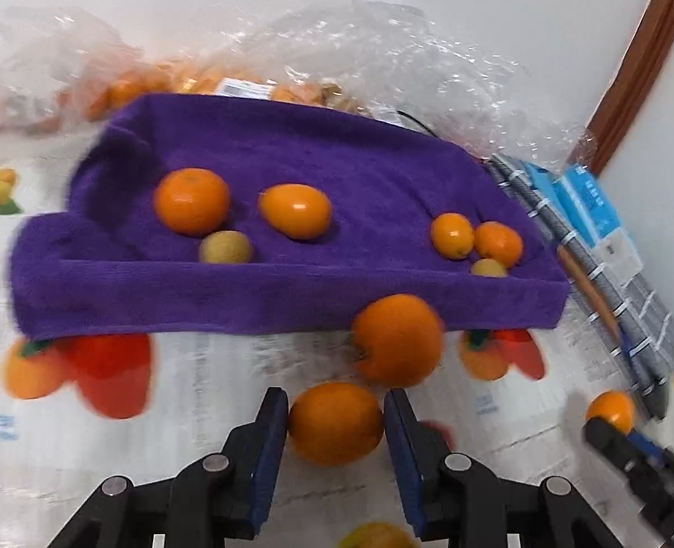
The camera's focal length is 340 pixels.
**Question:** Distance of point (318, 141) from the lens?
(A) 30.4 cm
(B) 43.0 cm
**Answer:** A

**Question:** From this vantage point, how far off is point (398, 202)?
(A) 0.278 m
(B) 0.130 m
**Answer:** A

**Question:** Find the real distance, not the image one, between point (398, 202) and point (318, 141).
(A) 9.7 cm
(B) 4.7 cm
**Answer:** A

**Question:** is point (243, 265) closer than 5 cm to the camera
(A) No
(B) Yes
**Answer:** A

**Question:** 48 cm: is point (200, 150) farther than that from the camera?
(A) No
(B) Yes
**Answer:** A

